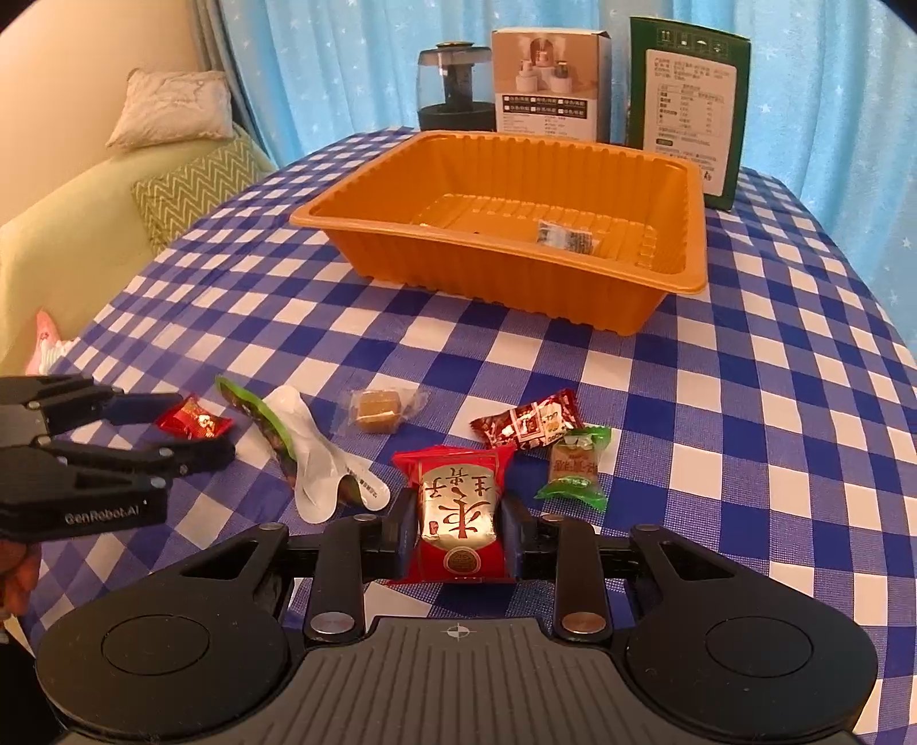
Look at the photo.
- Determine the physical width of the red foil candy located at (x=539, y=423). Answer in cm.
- About 2.0 cm.
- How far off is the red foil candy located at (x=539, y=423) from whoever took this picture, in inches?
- 7.6 in.
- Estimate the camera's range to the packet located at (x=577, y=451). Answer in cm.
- Roughly 18.6 cm from the viewpoint.
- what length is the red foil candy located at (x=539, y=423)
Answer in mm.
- Probably 46 mm.
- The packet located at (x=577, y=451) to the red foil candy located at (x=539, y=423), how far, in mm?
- It comes to 22 mm.
